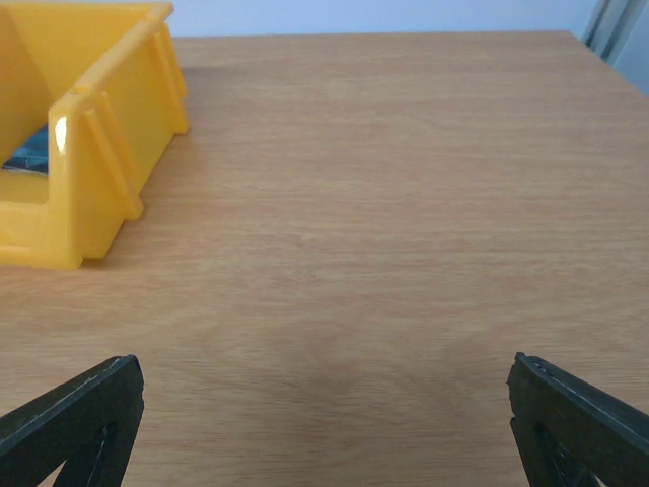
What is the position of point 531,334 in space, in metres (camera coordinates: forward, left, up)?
(0.176, -0.094, -0.042)

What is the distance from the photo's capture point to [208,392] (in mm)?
160

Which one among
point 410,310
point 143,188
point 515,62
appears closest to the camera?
point 410,310

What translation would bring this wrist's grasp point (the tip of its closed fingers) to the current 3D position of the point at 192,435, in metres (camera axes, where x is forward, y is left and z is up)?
(0.053, 0.049, -0.039)

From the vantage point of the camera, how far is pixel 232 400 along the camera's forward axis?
15.8cm

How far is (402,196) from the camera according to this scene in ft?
0.793

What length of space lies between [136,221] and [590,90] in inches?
14.53

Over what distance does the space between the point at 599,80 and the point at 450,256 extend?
0.885 feet

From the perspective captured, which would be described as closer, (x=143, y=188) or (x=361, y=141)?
(x=143, y=188)

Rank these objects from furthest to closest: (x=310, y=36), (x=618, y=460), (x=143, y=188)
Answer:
1. (x=310, y=36)
2. (x=143, y=188)
3. (x=618, y=460)

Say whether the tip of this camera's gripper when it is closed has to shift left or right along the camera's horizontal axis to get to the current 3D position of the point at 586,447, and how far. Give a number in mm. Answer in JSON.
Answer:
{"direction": "right", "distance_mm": 45}

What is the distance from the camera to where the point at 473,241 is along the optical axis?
215 millimetres

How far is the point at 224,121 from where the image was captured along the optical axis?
304 mm

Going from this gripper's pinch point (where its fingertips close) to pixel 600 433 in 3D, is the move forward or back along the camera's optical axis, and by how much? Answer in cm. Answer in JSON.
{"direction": "back", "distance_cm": 3.1}

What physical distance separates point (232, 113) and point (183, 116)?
43 millimetres

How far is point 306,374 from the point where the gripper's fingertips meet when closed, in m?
0.073

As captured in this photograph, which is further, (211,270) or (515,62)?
(515,62)

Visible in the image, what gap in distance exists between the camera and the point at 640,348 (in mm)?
171

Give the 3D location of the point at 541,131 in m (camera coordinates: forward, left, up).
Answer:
(0.291, -0.161, 0.080)

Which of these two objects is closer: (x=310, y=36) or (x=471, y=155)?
(x=471, y=155)

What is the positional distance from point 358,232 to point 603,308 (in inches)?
4.84

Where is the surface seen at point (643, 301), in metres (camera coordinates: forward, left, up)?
(0.187, -0.153, -0.029)

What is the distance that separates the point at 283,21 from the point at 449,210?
0.304 metres

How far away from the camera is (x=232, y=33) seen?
0.424 m

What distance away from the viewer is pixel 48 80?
0.287m

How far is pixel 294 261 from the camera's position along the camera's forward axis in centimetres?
20.7

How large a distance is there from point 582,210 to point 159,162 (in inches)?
10.52
